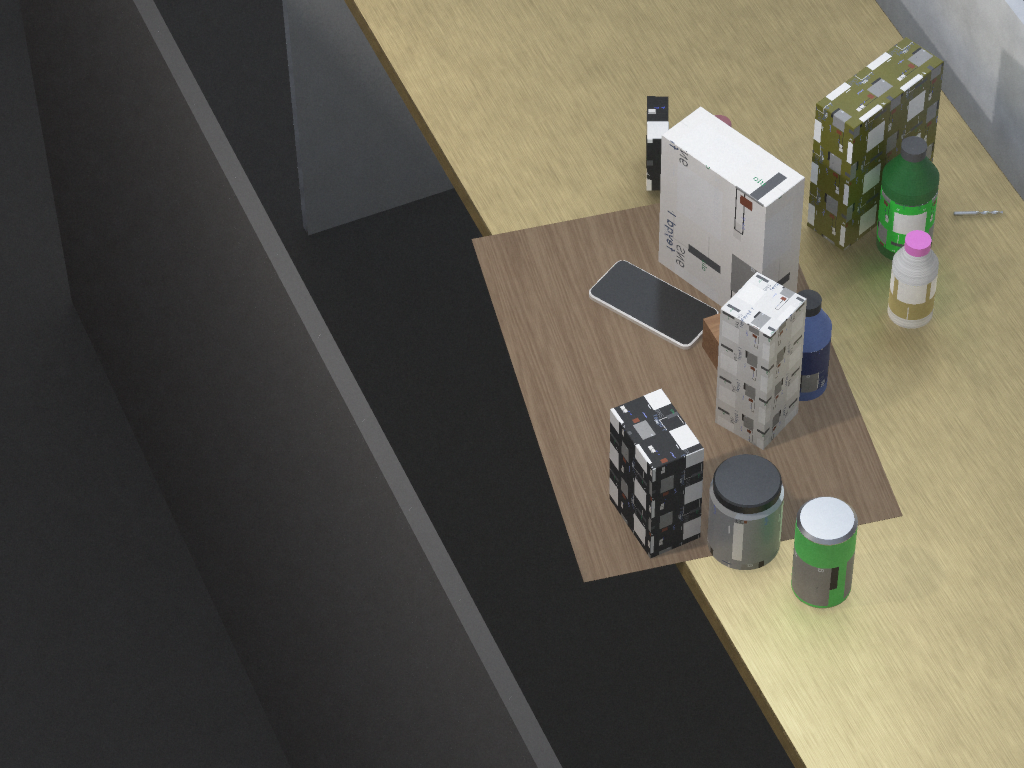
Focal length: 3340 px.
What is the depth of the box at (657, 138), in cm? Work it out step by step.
Real span ≈ 11.3 cm
Edges: (657, 96), (657, 189)
Apparent span = 189 − 96 = 93 px
Depth = focal length × real span ÷ apparent span = 3340 × 11.3 ÷ 93 = 405.8 cm
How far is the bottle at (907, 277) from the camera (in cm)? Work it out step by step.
Real span ≈ 5.2 cm
Edges: (891, 276), (936, 281)
Apparent span = √((936 − 891)² + (281 − 276)²) = 45 px
Depth = focal length × real span ÷ apparent span = 3340 × 5.2 ÷ 45 = 386.0 cm
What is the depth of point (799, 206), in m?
3.804
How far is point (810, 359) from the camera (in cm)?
378.6
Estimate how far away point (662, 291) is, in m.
3.943
